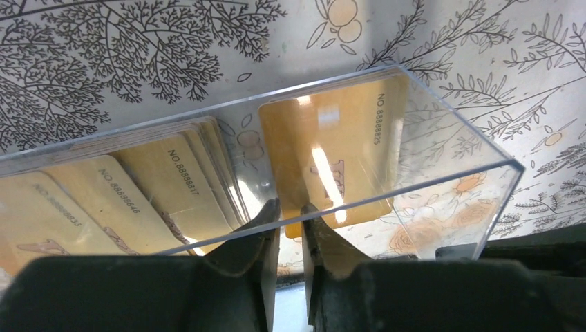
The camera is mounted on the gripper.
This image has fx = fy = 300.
Prompt: When the gold credit card at (159, 164) and the glossy gold card at (330, 129) are slid together sideways, which edge of the gold credit card at (159, 164) makes contact, right or left?
a) right b) left
Response: a

Prompt: To tow the glossy gold card at (330, 129) over to the gold credit card at (159, 164), which way should the robot drag it, left or right?
a) left b) right
Response: a

